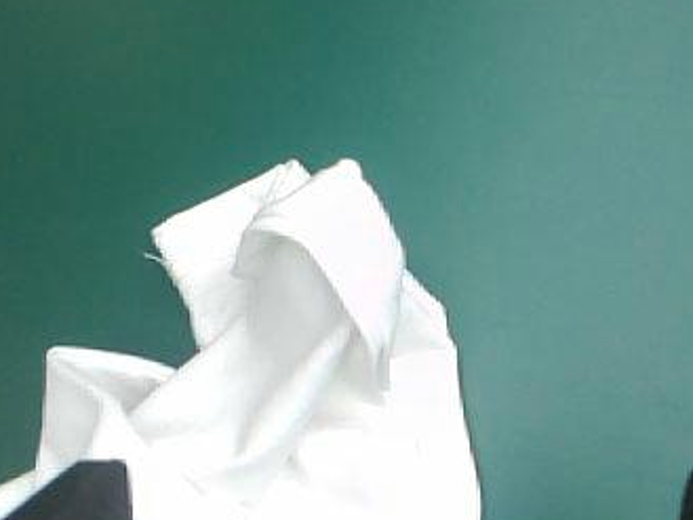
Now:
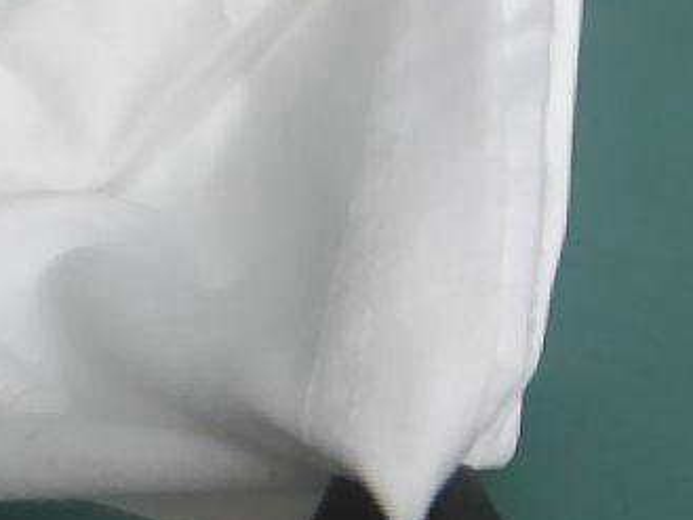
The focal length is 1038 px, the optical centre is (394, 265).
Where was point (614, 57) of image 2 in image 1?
out of view
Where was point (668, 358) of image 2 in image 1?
out of view
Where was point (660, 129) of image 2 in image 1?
out of view
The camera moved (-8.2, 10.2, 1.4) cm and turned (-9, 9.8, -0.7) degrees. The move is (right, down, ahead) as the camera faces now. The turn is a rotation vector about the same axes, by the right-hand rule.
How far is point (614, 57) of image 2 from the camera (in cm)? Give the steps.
In image 1: out of view, so can't triangulate
Depth by eye ~ 30.7 cm
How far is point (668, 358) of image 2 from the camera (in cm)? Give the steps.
In image 1: out of view, so can't triangulate
Depth by eye ~ 30.5 cm
